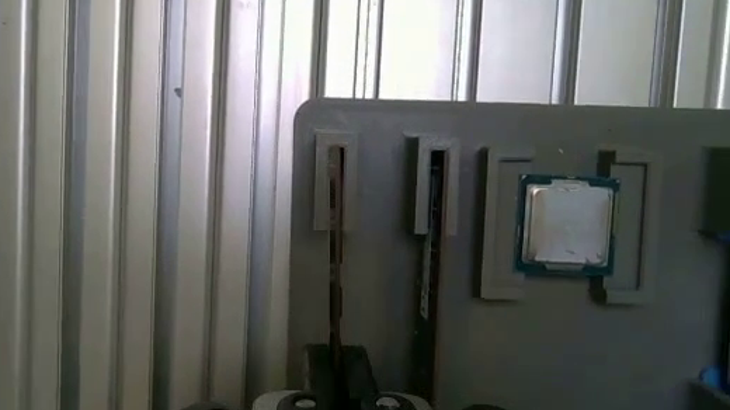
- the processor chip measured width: 3.5 cm
